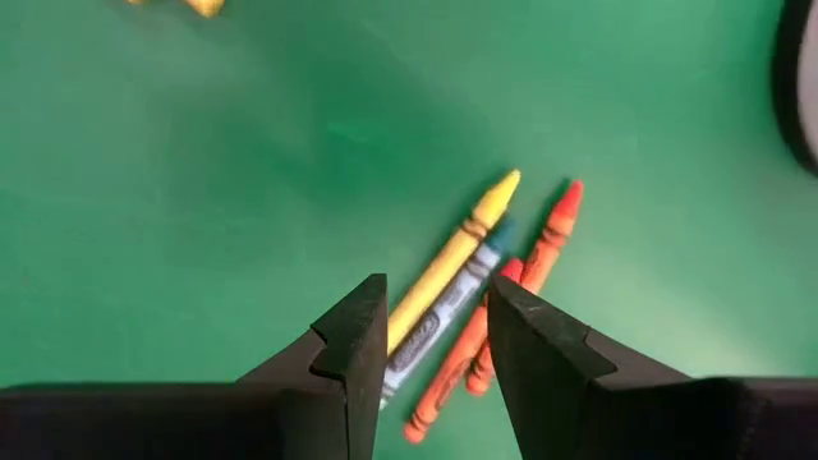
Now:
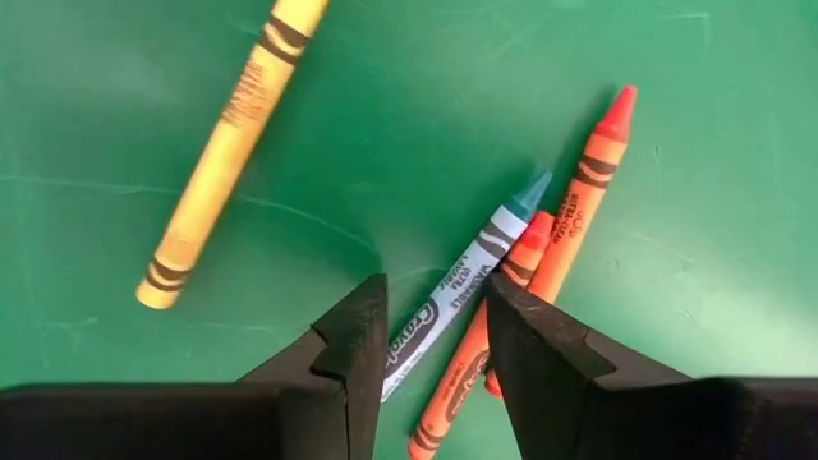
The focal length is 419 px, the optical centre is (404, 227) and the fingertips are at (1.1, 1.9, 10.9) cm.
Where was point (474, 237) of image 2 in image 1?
[464, 264]
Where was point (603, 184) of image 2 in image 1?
[558, 248]
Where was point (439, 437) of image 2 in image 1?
[428, 423]
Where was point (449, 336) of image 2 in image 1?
[443, 343]
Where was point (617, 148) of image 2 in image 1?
[568, 223]
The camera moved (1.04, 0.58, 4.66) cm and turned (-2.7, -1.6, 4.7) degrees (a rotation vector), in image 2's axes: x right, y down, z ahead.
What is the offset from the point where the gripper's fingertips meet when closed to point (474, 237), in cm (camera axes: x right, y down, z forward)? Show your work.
Same point in image 1: (464, 264)
Lens distortion: small, but the point shifts too little to triangulate reliably
Estimated depth ≈ 11.3 cm
Right of the camera = (x − centre x) × depth ÷ focal length = (474 − 404) × 11.3 ÷ 419 = 1.9 cm
Down from the camera = (y − centre y) × depth ÷ focal length = (237 − 227) × 11.3 ÷ 419 = 0.3 cm
From the fingertips = (right, down, depth) − fingertips = (1.9, 0.3, 11.3) − (1.1, 1.9, 10.9) = (0.8, -1.6, 0.4) cm
Between the fingers? maybe
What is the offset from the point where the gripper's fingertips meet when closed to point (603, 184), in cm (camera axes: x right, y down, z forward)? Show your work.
Same point in image 1: (558, 248)
Lens distortion: small
With the camera's turn undone = (558, 248) rotated by (2.7, 1.6, -4.7) degrees = (572, 215)
Parallax in x = 572 − 603 = -31 px
Pixels from centre = 572 − 404 = 168 px
Depth = (focal length × move right − pixels from centre × move ahead) ÷ parallax = (419 × 1.04 − 168 × 4.66) ÷ (-31) = (435.76 − 782.88) ÷ (-31) = -347.12 ÷ (-31) = 11.2 cm
Right of the camera = (x − centre x) × depth ÷ focal length = (603 − 404) × 11.2 ÷ 419 = 5.3 cm
Down from the camera = (y − centre y) × depth ÷ focal length = (184 − 227) × 11.2 ÷ 419 = -1.1 cm
From the fingertips = (right, down, depth) − fingertips = (5.3, -1.1, 11.2) − (1.1, 1.9, 10.9) = (4.2, -3.0, 0.3) cm
Between the fingers? no
